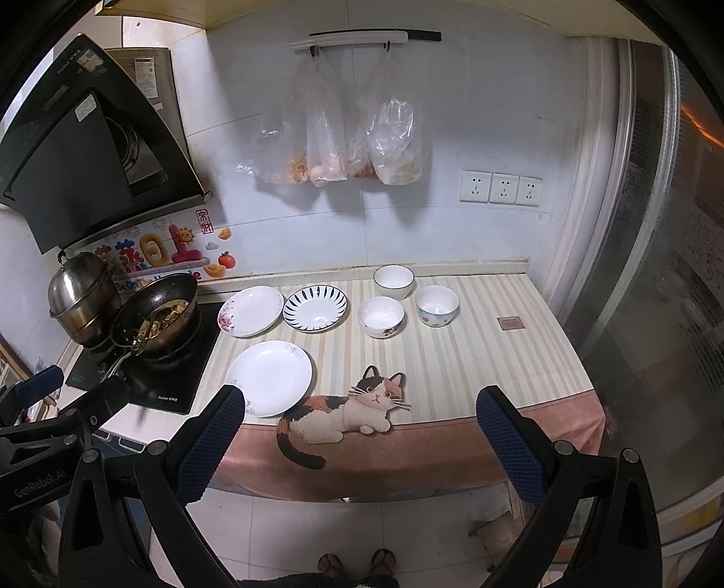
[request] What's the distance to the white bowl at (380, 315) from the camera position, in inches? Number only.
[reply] 28.4
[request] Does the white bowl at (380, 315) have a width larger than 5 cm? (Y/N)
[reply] Y
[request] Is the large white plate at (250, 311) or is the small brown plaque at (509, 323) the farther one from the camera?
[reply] large white plate
